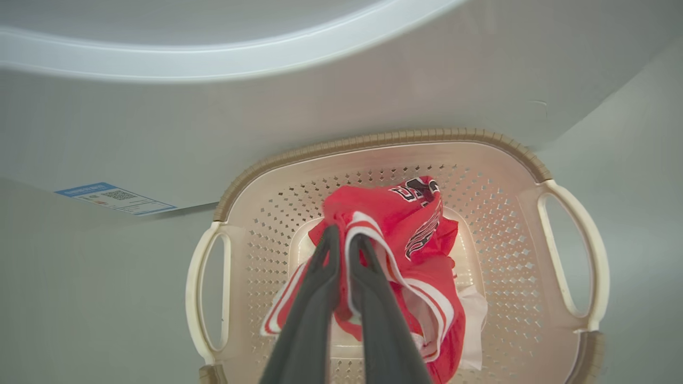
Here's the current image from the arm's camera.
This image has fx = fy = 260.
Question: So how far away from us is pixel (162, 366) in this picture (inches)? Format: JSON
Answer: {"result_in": 11.3}

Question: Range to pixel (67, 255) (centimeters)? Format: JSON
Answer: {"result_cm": 30.6}

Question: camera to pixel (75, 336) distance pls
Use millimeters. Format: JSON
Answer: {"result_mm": 285}

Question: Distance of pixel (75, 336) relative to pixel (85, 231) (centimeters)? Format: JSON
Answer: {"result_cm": 12.3}

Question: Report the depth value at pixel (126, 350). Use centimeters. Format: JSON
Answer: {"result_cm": 28.6}

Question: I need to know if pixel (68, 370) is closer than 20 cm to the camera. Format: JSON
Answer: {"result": false}

